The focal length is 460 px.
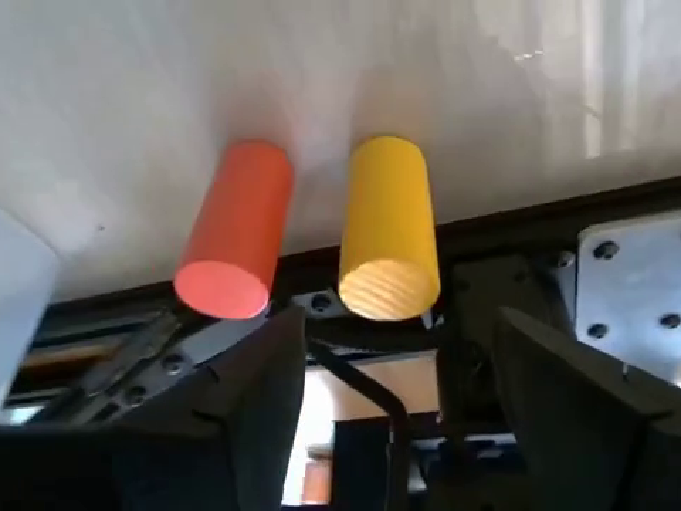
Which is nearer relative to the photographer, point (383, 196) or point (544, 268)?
point (383, 196)

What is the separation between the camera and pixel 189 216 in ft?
0.669

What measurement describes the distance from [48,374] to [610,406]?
322 mm

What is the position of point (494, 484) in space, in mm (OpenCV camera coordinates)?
(40, 60, 119)

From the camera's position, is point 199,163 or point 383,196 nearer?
point 383,196

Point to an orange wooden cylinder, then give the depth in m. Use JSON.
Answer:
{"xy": [237, 230], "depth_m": 0.144}

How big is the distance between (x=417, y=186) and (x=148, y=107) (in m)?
0.101

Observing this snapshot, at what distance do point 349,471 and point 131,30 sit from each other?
0.465 meters

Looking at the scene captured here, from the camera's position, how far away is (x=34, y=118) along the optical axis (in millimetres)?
173

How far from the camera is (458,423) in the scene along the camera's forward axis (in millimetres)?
155

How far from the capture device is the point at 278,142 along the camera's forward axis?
0.173m

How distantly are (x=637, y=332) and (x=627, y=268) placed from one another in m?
0.045

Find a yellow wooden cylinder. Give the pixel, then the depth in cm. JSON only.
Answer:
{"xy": [388, 223], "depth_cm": 13.7}

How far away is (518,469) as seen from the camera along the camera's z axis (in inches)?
4.98

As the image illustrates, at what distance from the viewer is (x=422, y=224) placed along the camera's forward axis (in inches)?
5.60

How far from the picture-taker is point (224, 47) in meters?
0.148

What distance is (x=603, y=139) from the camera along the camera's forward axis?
161mm

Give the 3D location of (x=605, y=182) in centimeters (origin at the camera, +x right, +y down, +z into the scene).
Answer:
(10.2, -2.8, 17.3)

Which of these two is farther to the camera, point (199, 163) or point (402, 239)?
point (199, 163)
